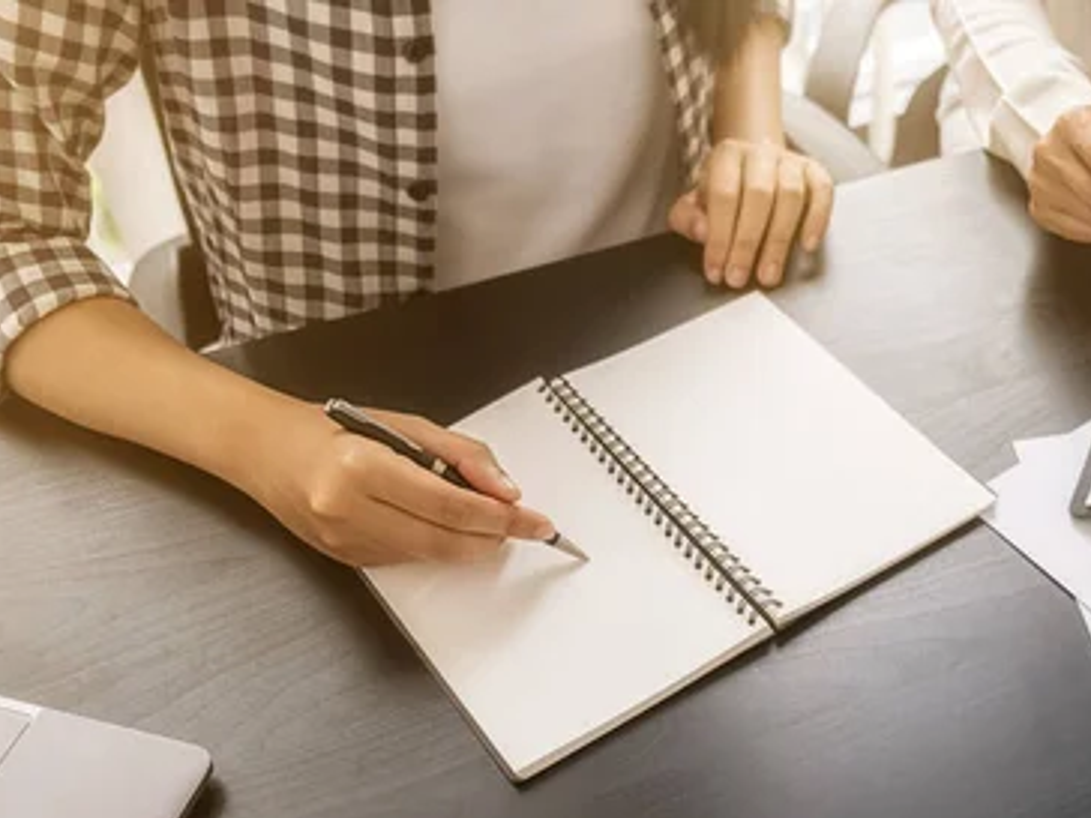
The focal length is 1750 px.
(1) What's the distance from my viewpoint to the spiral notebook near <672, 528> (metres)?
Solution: 0.771 metres
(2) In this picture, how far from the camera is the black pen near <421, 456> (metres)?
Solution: 0.745 metres
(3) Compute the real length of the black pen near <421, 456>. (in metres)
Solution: 0.128 metres
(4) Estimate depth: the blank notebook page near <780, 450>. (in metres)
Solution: 0.806 metres
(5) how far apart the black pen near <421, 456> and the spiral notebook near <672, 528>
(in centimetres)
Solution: 11.3 centimetres
